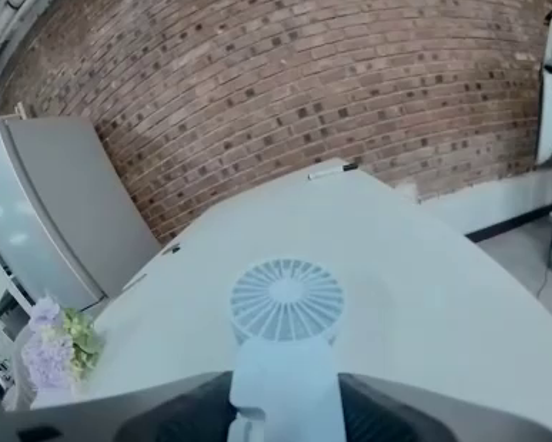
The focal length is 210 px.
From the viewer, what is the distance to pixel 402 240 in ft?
0.645

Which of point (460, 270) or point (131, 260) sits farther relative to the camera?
point (131, 260)

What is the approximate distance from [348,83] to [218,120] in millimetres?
617

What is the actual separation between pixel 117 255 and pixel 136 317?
78.1cm

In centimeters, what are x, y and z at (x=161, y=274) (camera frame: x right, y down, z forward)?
(-23.1, 10.0, 39.9)

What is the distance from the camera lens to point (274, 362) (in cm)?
8.2

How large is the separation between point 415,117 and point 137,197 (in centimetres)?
152.8

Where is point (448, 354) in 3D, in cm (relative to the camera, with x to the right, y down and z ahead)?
(9.6, 6.9, 8.3)

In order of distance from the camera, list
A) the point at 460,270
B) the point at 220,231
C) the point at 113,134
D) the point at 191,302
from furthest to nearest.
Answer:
the point at 113,134 → the point at 220,231 → the point at 191,302 → the point at 460,270

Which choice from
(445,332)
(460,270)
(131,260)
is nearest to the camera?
(445,332)

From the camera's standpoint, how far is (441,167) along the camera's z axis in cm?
99.2

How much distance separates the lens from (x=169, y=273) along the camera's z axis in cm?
38.6

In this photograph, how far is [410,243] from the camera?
18.8 cm

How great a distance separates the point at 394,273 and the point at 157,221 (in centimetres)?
131.7

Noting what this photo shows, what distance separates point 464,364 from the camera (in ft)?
0.239

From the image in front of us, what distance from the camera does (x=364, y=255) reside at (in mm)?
199

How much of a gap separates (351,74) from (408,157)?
483 mm

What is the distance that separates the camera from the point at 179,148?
1.064m

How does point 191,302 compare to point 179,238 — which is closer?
point 191,302

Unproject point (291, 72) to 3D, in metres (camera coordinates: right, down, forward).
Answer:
(0.062, -0.680, 0.921)

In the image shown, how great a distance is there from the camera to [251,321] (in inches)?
3.86

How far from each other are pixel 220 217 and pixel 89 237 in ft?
2.017

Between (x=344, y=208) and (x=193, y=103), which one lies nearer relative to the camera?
(x=344, y=208)
